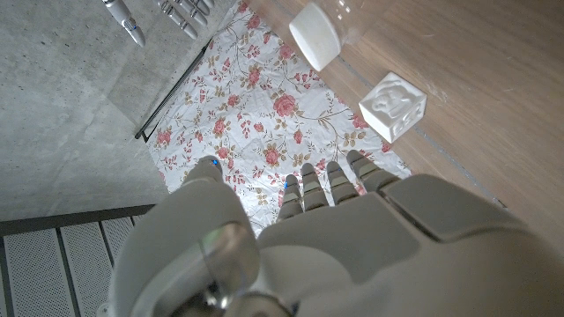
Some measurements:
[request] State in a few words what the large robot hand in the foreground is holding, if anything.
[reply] Nothing; it appears empty.
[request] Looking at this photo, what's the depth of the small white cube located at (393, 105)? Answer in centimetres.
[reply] Approx. 24.0 cm
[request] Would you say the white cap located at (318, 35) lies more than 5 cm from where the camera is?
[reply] Yes
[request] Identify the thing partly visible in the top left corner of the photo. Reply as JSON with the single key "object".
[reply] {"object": "robot hand"}
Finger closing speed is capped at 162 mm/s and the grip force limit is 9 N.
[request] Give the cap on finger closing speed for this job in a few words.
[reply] 162 mm/s
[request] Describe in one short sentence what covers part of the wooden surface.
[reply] A white cloth with a pink and red floral pattern lies on part of the wooden surface.
